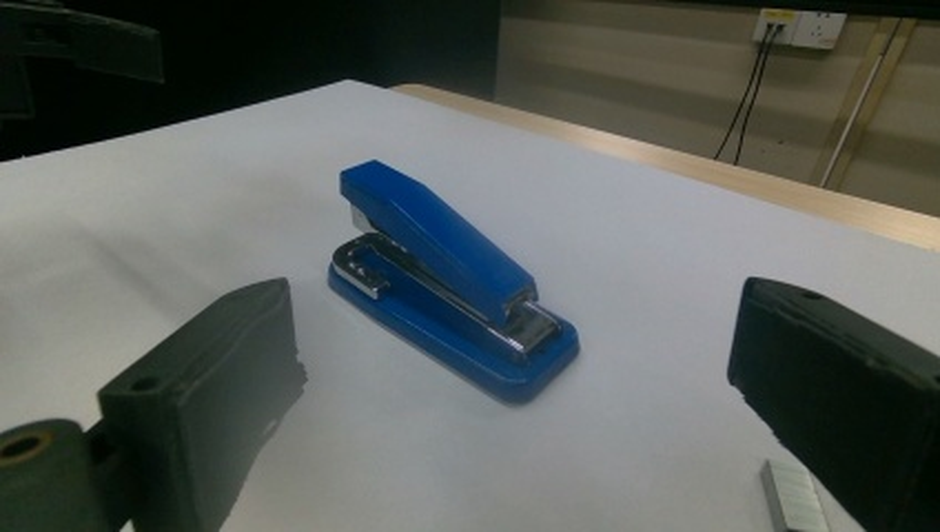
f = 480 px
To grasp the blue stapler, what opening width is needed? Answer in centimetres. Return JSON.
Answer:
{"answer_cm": 6.0}
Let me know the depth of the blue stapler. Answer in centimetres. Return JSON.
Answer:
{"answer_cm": 22.8}
